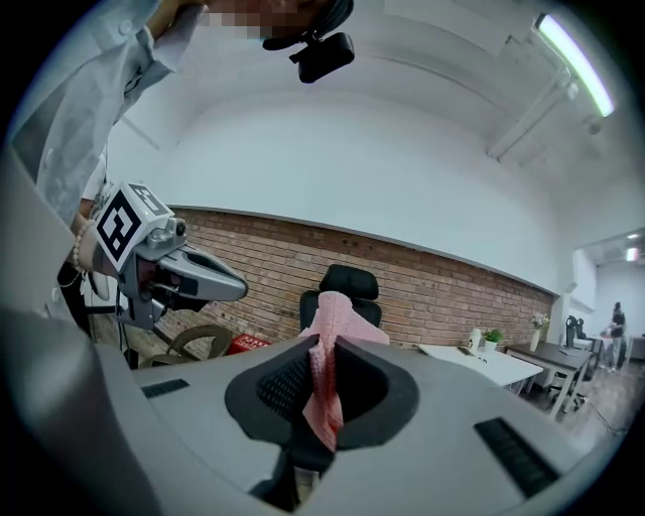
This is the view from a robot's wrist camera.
How far does the spot at (433, 201) lie from the point of view of this shot? No need to be exact.
Answer:
Somewhere near 1026mm.
How far apart are the spot at (373, 261) and the spot at (365, 311) in real space, point to point? No need to be exact.
Answer:
They're about 386mm apart.
How far is the spot at (204, 139) from where the picture was taken? No need to be exact.
Answer:
Looks like 1219mm.
Report the depth value at the spot at (427, 167). No need to be exact.
Answer:
Depth: 1036mm.
In this image, which is closer: the spot at (365, 311) or the spot at (251, 229)?
Answer:
Closer: the spot at (365, 311)
Estimate depth: the spot at (373, 261). No need to be exact.
Answer:
1141mm.
How far do you reckon the spot at (204, 139) is from the spot at (251, 229)? No need to be exact.
Answer:
1357mm
